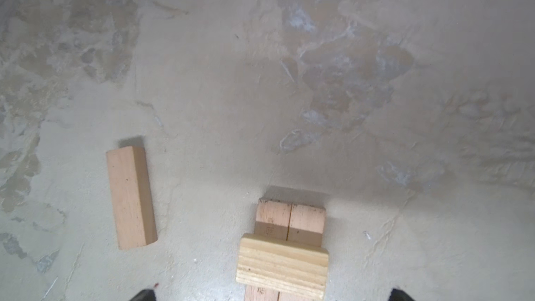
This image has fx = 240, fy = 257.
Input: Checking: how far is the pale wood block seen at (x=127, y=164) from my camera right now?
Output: Roughly 19 cm.
